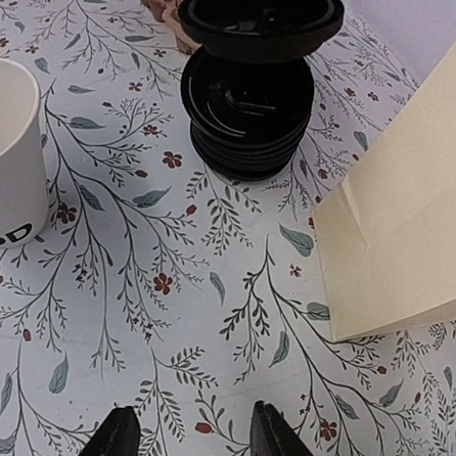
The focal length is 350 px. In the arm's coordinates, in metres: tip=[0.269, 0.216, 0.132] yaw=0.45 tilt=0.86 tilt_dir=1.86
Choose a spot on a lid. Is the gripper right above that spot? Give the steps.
Lid: at (284, 38)
Spot straight below the gripper: (157, 402)
Gap right in the image ~ 0.047 m
Gap up in the image ~ 0.163 m
Image right, in the arm's axes = (cos(yaw), sin(yaw)) = (cos(0.45), sin(0.45)) = (0.900, 0.435)
Image up, in the arm's axes = (-sin(yaw), cos(yaw)) = (-0.435, 0.900)
Move = gap right * image right + gap up * image up = 0.047 * (0.900, 0.435) + 0.163 * (-0.435, 0.900) = (-0.029, 0.167) m
New position = tip + move = (0.269, 0.216) + (-0.029, 0.167) = (0.240, 0.383) m
Length of the move = sqrt((-0.029)**2 + 0.167**2) = 0.169 m
Lined up (within 0.02 m)? 0.169 >= 0.02, so no
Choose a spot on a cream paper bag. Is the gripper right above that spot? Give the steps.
Cream paper bag: at (414, 230)
Spot straight below the gripper: (157, 402)
Gap right in the image ~ 0.131 m
Gap up in the image ~ 0.080 m
Image right, in the arm's axes = (cos(yaw), sin(yaw)) = (cos(0.45), sin(0.45)) = (0.900, 0.435)
Image up, in the arm's axes = (-sin(yaw), cos(yaw)) = (-0.435, 0.900)
Move = gap right * image right + gap up * image up = 0.131 * (0.900, 0.435) + 0.080 * (-0.435, 0.900) = (0.083, 0.129) m
New position = tip + move = (0.269, 0.216) + (0.083, 0.129) = (0.352, 0.345) m
Length of the move = sqrt(0.083**2 + 0.129**2) = 0.153 m
Lined up (within 0.02 m)? 0.153 >= 0.02, so no
